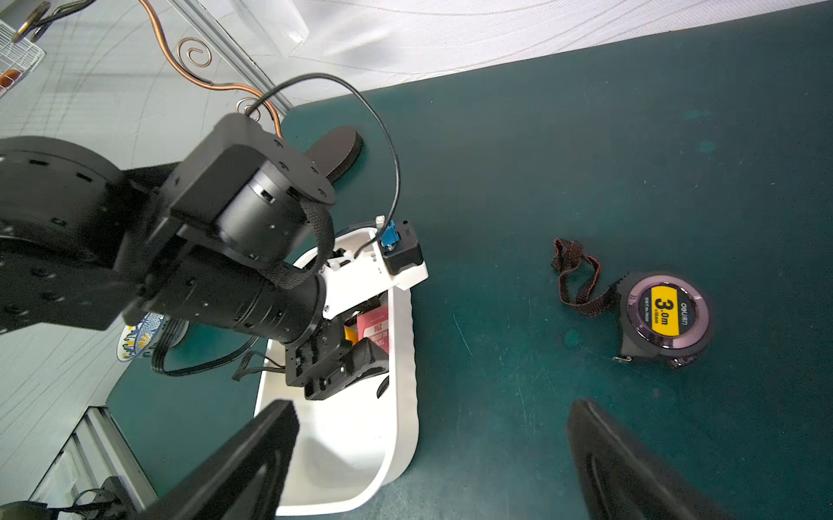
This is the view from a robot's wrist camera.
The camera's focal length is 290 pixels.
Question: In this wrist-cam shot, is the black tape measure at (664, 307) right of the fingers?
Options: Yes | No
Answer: Yes

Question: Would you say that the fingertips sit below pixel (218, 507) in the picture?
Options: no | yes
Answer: no

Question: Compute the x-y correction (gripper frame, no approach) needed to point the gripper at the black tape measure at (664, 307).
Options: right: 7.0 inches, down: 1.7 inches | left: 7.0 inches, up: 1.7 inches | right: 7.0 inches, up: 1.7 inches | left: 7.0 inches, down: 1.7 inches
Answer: right: 7.0 inches, down: 1.7 inches

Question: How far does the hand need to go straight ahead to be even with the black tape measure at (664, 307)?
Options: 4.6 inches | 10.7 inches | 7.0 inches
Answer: 4.6 inches

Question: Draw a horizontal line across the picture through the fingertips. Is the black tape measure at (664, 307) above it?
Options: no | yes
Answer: yes

